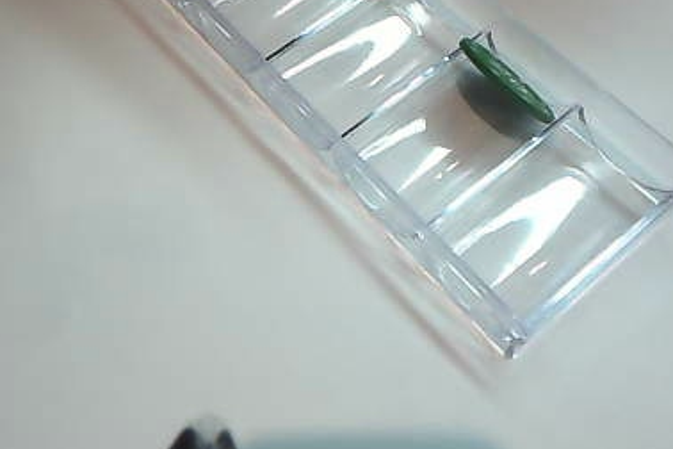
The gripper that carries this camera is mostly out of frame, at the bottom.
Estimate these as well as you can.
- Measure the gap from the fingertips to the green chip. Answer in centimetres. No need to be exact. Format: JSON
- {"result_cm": 19}
